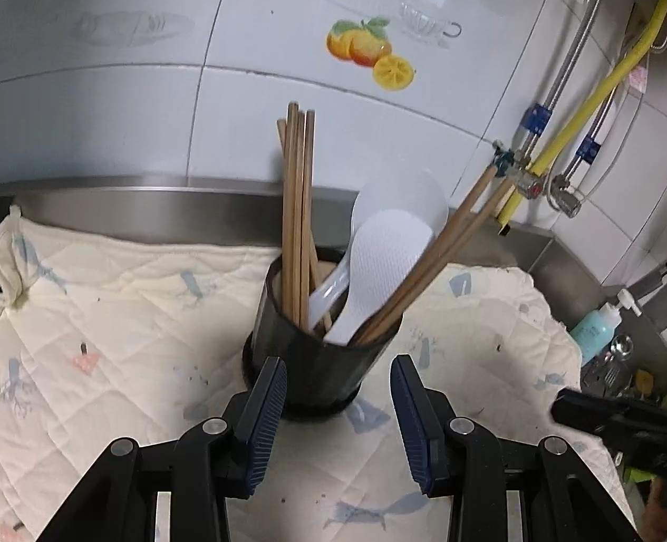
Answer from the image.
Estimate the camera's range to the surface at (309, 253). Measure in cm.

24.9 cm or so.

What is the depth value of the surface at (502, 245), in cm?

I'd estimate 49.8 cm.

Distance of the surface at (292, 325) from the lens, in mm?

198 mm from the camera.

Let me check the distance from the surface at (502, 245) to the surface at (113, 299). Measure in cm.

Looks like 56.1 cm.

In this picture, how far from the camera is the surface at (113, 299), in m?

About 0.276 m.

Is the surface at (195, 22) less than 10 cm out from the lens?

No.

